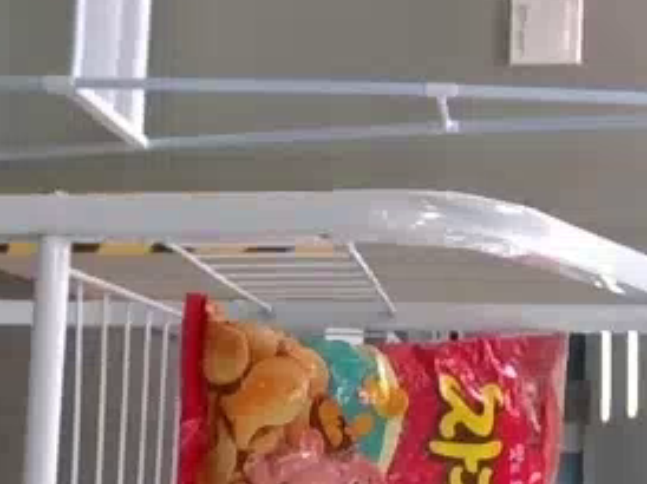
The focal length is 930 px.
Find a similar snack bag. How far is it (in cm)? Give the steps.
Pixel: (367, 480)
Opposite edges: (180, 463), (550, 479)
Size in the image = sqrt((550 - 180)^2 + (479 - 463)^2) = 370 px
Actual size: about 20.4 cm
Depth = focal length * actual size / size in the image = 930 * 20.4 / 370 = 51.3 cm
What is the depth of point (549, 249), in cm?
33.4
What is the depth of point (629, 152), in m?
1.541
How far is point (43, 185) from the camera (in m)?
1.777
